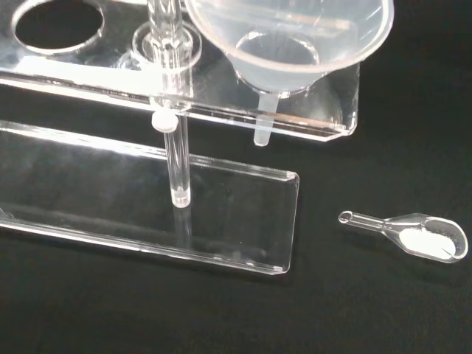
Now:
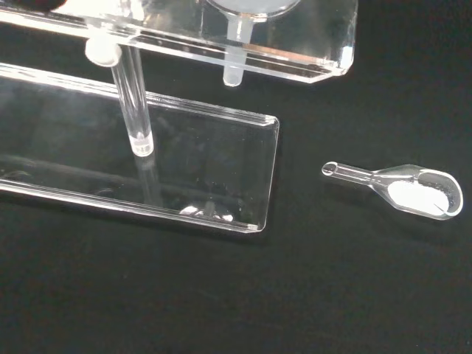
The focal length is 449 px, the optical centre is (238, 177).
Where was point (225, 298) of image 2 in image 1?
[255, 333]
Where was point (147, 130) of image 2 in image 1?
[187, 184]
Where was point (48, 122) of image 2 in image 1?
[101, 180]
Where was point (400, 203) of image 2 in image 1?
[410, 248]
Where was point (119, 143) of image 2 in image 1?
[160, 197]
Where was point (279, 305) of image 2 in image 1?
[304, 340]
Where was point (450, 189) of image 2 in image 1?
[455, 235]
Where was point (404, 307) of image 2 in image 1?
[419, 343]
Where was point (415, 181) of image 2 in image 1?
[423, 227]
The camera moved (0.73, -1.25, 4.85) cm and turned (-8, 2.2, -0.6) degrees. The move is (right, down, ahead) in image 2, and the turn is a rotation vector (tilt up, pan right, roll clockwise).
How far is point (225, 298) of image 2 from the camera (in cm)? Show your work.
Same point in image 1: (255, 333)
Lens distortion: small
Without the rotation = (255, 333) rotated by (8, -2.2, 0.6) degrees = (236, 266)
Shift in y = 266 - 298 = -32 px
Pixels from centre = 266 - 177 = 89 px
Depth = (focal length × move down - pixels from centre × move ahead) / shift = (449 × (-1.25) - 89 × 4.85) / (-32) = (-561.25 - 431.65) / (-32) = -992.9 / (-32) = 31.0 cm
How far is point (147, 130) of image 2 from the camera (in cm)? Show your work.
Same point in image 1: (187, 184)
Lens distortion: small
Without the rotation = (187, 184) rotated by (8, -2.2, 0.6) degrees = (169, 120)
Shift in x = 169 - 147 = 22 px
Pixels from centre = 169 - 238 = -69 px
Depth = (focal length × move right - pixels from centre × move ahead) / shift = (449 × 0.73 - (-69) × 4.85) / 22 = (327.77 - (-334.65)) / 22 = 662.42 / 22 = 30.1 cm
